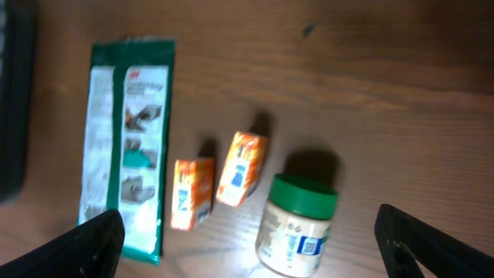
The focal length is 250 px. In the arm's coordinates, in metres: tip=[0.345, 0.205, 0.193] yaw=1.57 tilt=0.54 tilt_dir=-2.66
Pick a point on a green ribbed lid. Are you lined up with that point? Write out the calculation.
Green ribbed lid: at (301, 195)
Where the gripper would land: (287, 181)
Offset right in the picture ~ 0.013 m
Offset up in the picture ~ -0.011 m
Picture right, in the arm's axes = (cos(yaw), sin(yaw)) = (cos(1.57), sin(1.57)) = (0.001, 1.000)
Picture up, in the arm's axes = (-sin(yaw), cos(yaw)) = (-1.000, 0.001)
Move = offset right * picture right + offset up * picture up = 0.013 * (0.001, 1.000) + (-0.011) * (-1.000, 0.001) = (0.011, 0.013) m
Goal = tip + move = (0.345, 0.205) + (0.011, 0.013) = (0.356, 0.218) m
Distance to move = sqrt(0.011**2 + 0.013**2) = 0.017 m
Lined up (within 0.02 m)? 0.017 < 0.02, so yes
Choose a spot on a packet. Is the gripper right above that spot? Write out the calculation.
Packet: at (127, 118)
Where the gripper would land: (287, 181)
Offset right in the picture ~ -0.218 m
Offset up in the picture ~ 0.071 m
Picture right, in the arm's axes = (cos(yaw), sin(yaw)) = (cos(1.57), sin(1.57)) = (0.001, 1.000)
Picture up, in the arm's axes = (-sin(yaw), cos(yaw)) = (-1.000, 0.001)
Move = offset right * picture right + offset up * picture up = -0.218 * (0.001, 1.000) + 0.071 * (-1.000, 0.001) = (-0.071, -0.218) m
Goal = tip + move = (0.345, 0.205) + (-0.071, -0.218) = (0.274, -0.013) m
Distance to move = sqrt((-0.071)**2 + (-0.218)**2) = 0.229 m
Lined up (within 0.02 m)? 0.229 >= 0.02, so no
